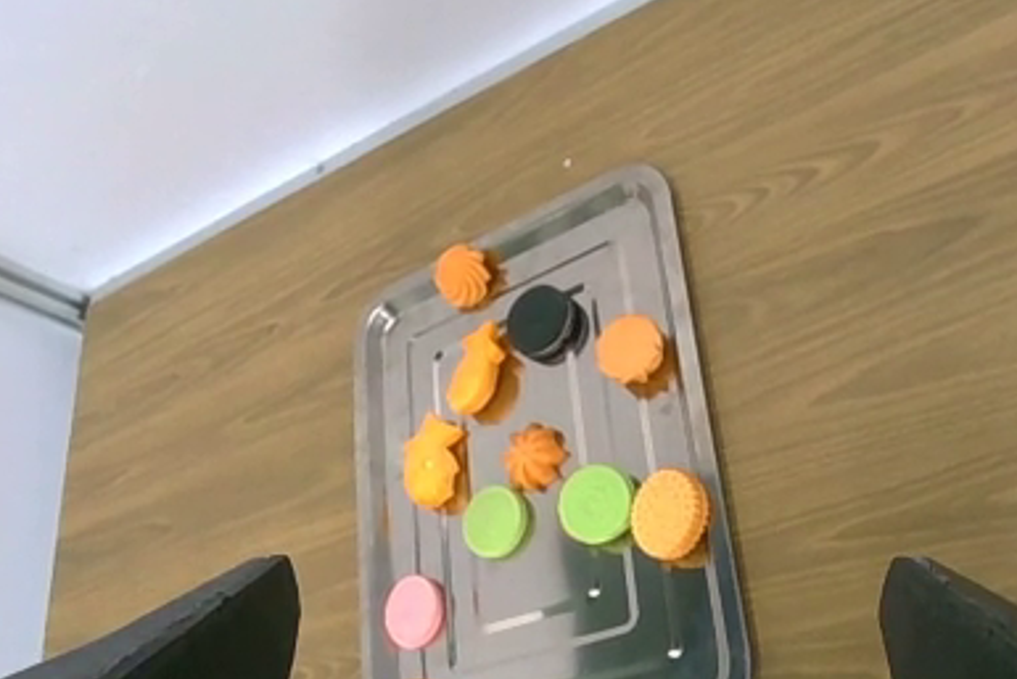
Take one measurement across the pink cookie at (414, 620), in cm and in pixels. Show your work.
True size: about 4.4 cm
Edge pixels: (414, 577), (414, 648)
Size in the image = 648 - 577 = 71 px
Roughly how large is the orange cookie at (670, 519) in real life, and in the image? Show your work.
True size: about 4.9 cm
Edge pixels: (670, 468), (670, 561)
Size in the image = 561 - 468 = 93 px
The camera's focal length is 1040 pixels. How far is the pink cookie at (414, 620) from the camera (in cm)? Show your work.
Depth = focal length * true size / size in the image = 1040 * 4.4 / 71 = 64.5 cm
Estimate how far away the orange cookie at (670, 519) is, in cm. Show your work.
Depth = focal length * true size / size in the image = 1040 * 4.9 / 93 = 54.8 cm
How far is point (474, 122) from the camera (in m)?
0.742
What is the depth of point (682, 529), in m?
0.532
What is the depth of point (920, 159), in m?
0.533
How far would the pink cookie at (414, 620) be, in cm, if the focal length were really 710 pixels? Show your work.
Depth = focal length * true size / size in the image = 710 * 4.4 / 71 = 44.0 cm
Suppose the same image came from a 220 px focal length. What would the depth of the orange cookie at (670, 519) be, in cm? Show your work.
Depth = focal length * true size / size in the image = 220 * 4.9 / 93 = 11.6 cm
